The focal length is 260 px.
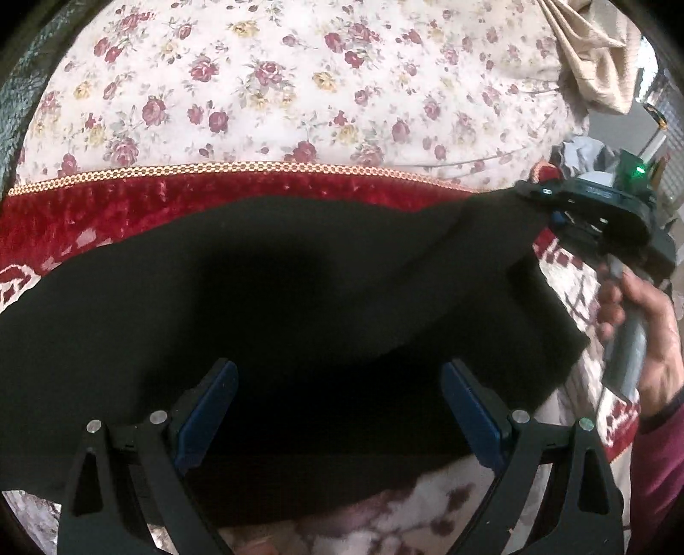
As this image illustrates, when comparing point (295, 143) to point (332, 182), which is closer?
point (295, 143)

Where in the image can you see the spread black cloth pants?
[265,299]

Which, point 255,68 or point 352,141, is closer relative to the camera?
point 255,68

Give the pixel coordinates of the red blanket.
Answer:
(86, 222)

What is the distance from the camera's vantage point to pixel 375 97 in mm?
226

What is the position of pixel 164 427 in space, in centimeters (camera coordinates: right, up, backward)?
(-5.5, -4.5, -6.1)

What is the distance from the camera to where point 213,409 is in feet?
0.279

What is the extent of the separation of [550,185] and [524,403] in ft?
0.646

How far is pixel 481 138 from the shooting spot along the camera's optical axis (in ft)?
0.971

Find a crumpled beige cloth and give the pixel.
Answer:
(599, 64)

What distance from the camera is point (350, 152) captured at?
0.817 ft

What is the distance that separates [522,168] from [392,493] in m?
0.498

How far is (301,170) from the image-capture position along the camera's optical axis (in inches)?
9.45

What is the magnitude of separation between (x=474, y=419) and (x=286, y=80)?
0.285 metres

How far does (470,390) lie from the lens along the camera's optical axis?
8.5 centimetres

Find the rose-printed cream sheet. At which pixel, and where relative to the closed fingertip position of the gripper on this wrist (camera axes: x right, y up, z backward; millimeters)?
(265, 86), offset (-69, 222, -54)

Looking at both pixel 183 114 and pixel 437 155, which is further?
pixel 437 155

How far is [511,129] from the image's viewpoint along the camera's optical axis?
309 mm

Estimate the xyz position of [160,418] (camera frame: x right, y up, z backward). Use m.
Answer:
(-0.060, -0.044, -0.064)

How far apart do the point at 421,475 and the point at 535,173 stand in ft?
1.657

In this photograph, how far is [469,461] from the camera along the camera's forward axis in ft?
0.417
